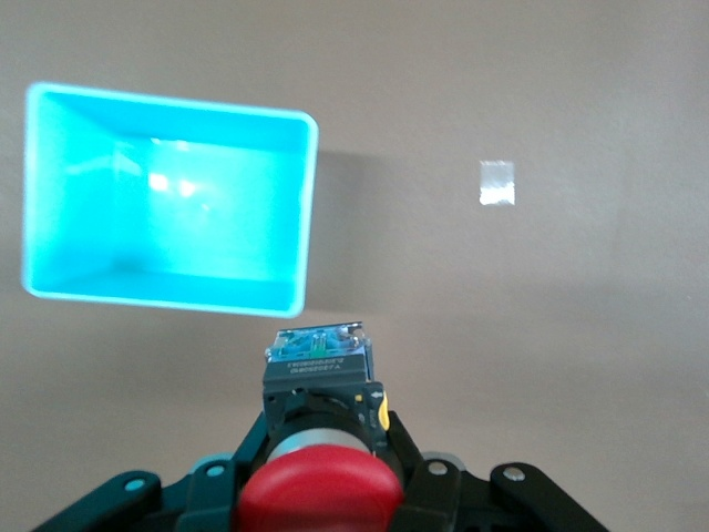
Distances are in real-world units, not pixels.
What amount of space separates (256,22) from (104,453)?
31.7 centimetres

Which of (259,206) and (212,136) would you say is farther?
(259,206)

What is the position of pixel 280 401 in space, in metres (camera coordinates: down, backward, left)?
(0.041, -0.133, 0.024)

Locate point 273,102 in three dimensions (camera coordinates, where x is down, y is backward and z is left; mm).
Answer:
(-114, -289, 57)

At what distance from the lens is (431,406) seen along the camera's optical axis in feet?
1.04

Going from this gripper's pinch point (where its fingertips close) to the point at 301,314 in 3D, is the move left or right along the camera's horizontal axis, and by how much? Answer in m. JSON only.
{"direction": "left", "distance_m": 0.029}

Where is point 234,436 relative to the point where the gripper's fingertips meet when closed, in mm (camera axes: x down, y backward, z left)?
(57, -144, 79)

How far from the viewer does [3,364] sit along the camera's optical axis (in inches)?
11.55

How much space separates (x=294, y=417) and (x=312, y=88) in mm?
234

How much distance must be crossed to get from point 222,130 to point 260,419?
0.588ft

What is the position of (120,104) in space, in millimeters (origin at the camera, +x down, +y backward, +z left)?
(-88, -226, 126)

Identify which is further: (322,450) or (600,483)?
(600,483)

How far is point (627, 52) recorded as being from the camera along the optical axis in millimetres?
301

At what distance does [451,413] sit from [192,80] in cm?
29.7

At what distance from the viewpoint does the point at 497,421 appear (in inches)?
12.65

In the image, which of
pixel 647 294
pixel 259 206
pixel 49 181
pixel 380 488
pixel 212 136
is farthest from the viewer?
pixel 647 294

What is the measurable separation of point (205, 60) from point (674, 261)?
0.36 m

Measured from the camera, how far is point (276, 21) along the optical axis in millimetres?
284

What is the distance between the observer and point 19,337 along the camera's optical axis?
0.29 metres

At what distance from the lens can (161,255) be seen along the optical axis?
0.964ft

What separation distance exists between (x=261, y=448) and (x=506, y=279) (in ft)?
0.76

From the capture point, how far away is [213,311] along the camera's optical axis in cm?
29.9

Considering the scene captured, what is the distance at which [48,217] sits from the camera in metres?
0.23

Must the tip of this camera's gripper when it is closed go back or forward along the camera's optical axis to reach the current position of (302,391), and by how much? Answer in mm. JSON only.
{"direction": "back", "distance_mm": 32}

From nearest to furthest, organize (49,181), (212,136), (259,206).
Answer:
(49,181) → (212,136) → (259,206)

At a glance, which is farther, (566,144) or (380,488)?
(566,144)

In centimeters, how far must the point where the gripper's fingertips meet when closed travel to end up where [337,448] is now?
6.2
